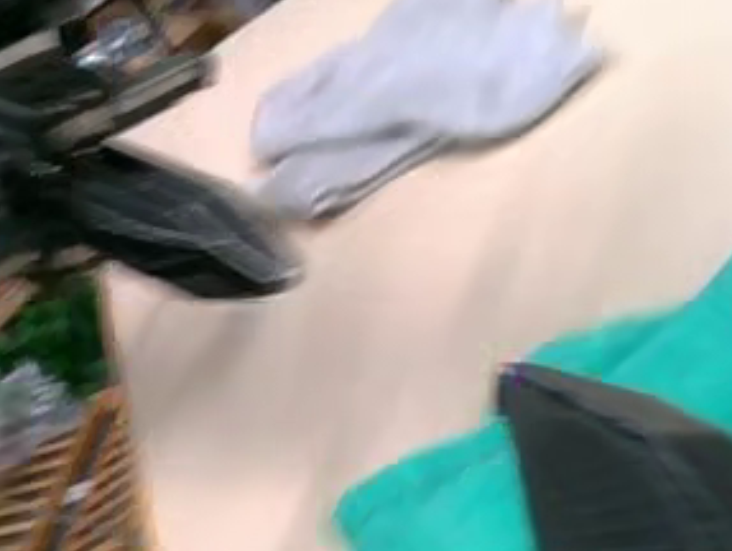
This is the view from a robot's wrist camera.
<question>At what distance from the camera does the point at (710, 516) appear?
1. 0.072 m 2. 0.148 m</question>
<answer>1</answer>
<question>Depth reading at the point at (332, 279)?
1. 0.099 m 2. 0.375 m 3. 0.154 m 4. 0.240 m</question>
<answer>2</answer>
<question>Looking at this photo, what's the depth of the point at (271, 85)?
1. 0.552 m 2. 0.259 m 3. 0.122 m</question>
<answer>1</answer>
